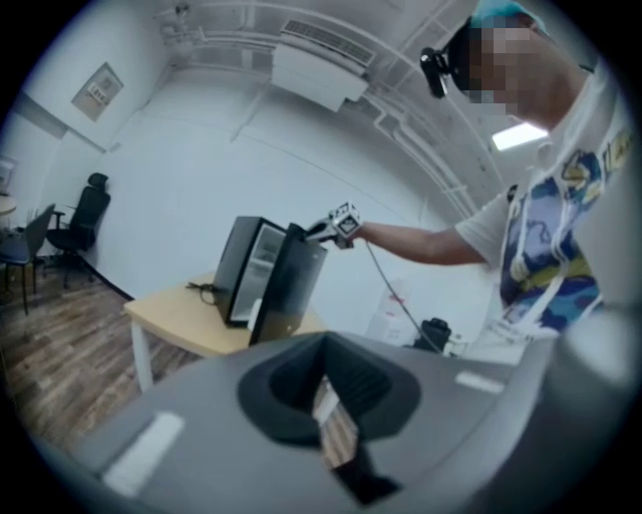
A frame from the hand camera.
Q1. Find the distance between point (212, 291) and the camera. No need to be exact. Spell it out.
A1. seventy-three centimetres

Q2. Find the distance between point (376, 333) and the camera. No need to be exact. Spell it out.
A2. one hundred sixty-three centimetres

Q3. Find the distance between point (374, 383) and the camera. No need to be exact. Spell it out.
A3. six centimetres

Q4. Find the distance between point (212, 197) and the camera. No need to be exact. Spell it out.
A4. one hundred twenty centimetres

